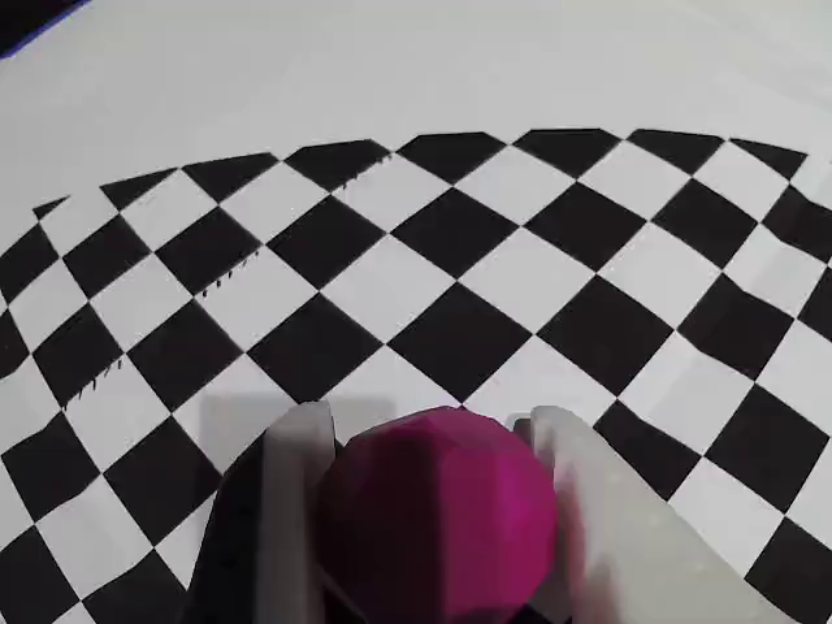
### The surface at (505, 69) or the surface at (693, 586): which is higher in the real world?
The surface at (693, 586).

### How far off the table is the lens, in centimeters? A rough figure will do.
~11 centimeters.

